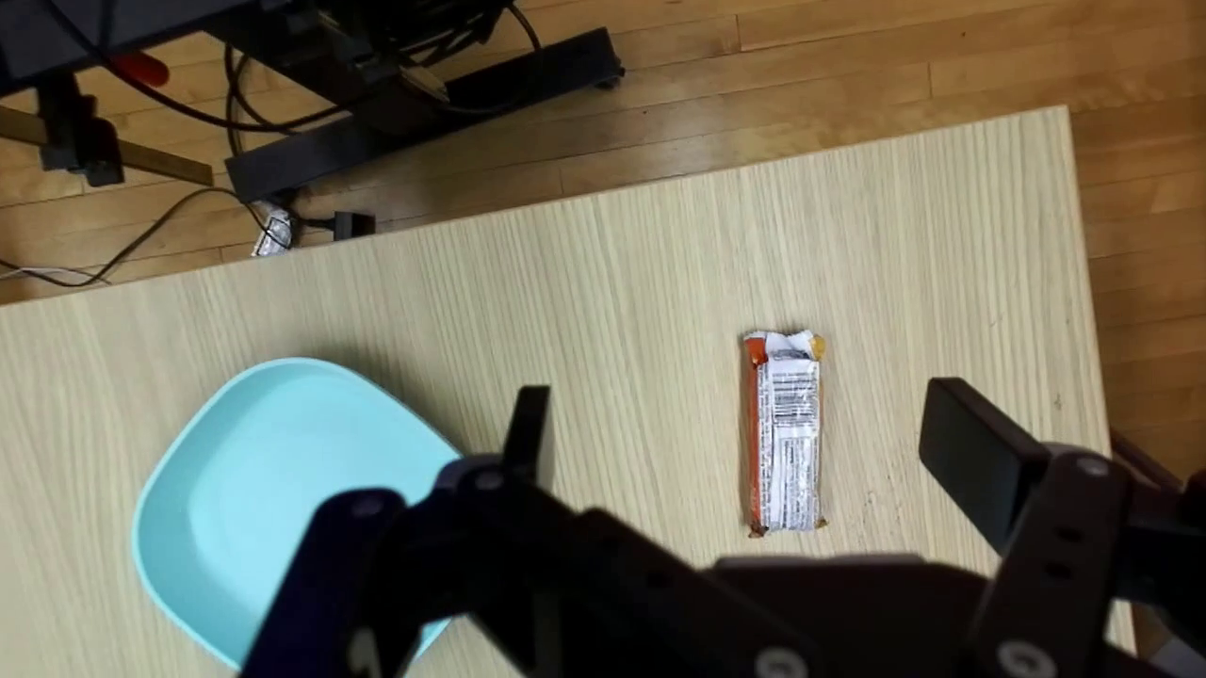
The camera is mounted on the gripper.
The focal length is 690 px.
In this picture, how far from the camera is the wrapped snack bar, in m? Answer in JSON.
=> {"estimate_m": 0.393}
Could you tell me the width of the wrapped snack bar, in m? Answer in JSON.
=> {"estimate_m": 0.040}
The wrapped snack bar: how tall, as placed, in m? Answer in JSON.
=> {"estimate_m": 0.027}
